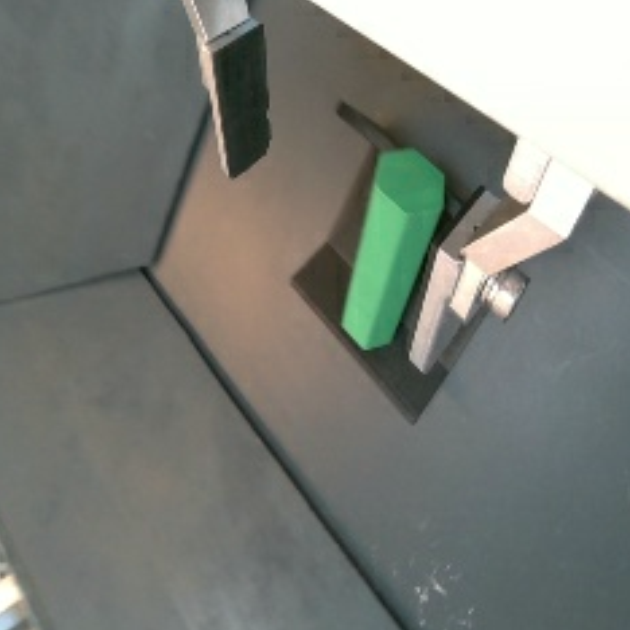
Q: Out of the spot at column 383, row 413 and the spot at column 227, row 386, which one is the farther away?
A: the spot at column 227, row 386
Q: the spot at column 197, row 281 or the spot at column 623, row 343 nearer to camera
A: the spot at column 623, row 343
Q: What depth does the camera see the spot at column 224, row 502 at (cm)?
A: 36.2 cm
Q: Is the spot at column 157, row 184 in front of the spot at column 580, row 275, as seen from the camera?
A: no
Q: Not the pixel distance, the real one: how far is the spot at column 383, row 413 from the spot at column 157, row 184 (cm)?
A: 26.6 cm
